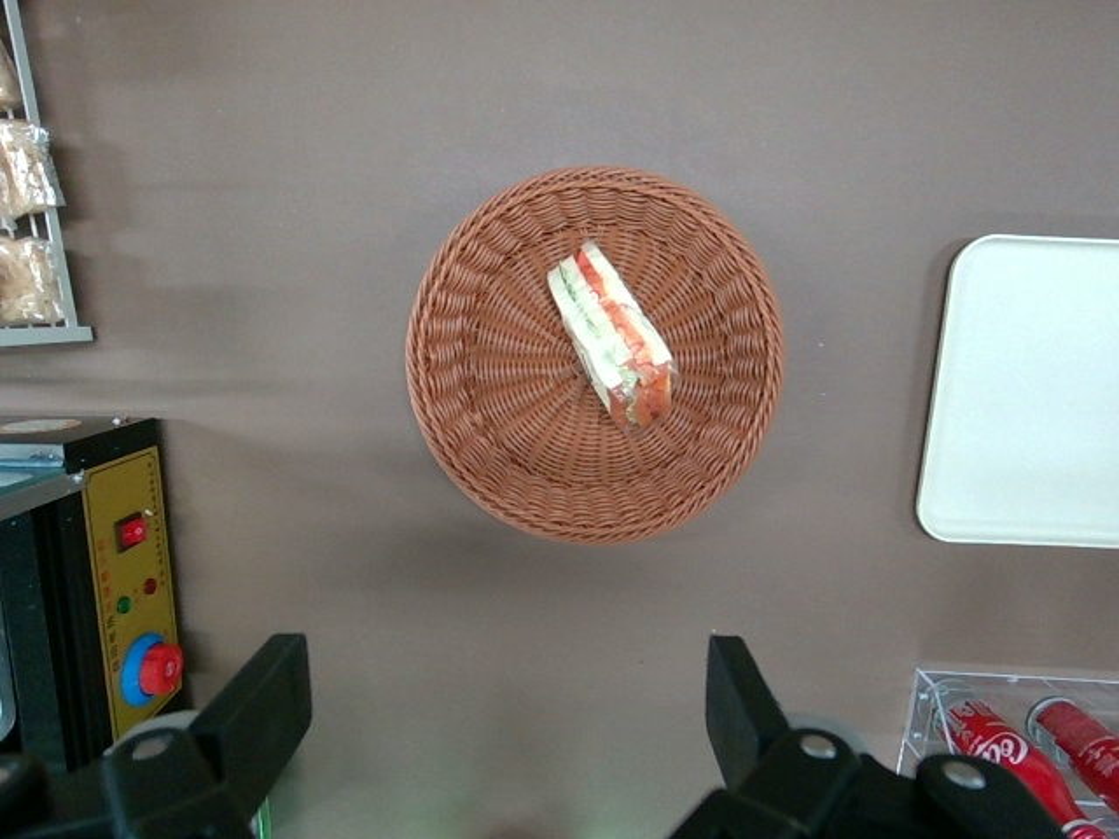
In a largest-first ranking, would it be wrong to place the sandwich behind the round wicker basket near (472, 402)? No
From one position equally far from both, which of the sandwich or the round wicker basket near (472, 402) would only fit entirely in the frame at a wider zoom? The round wicker basket
